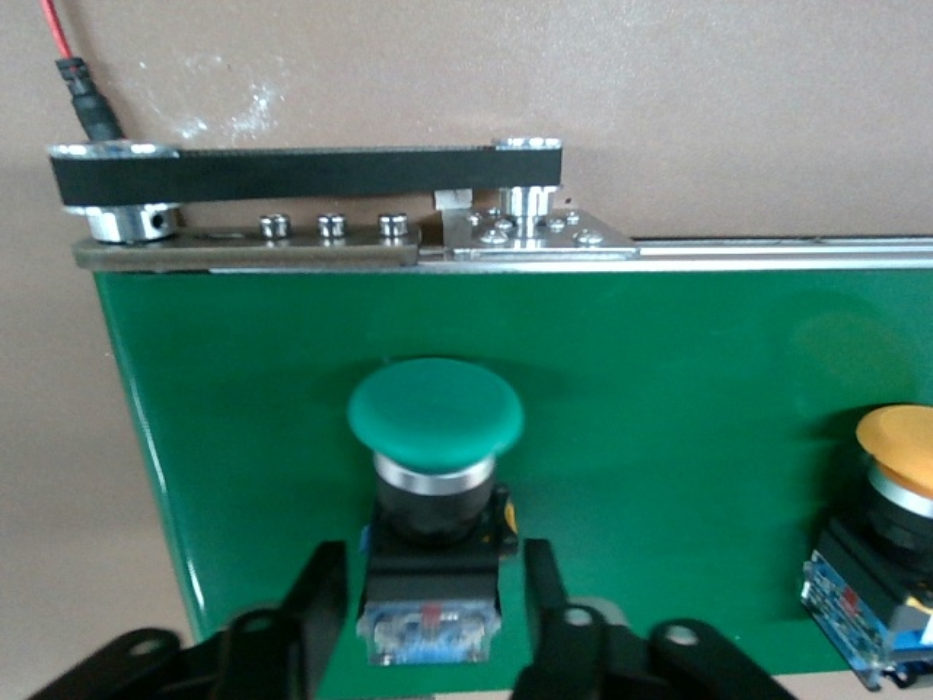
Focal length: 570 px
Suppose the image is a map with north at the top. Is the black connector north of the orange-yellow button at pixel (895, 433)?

yes

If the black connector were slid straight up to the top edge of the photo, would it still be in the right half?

no

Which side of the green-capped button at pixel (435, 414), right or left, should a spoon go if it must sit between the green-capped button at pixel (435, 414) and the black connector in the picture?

left

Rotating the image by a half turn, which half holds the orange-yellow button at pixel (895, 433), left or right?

left

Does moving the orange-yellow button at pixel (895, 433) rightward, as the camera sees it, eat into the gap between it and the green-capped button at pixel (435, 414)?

no

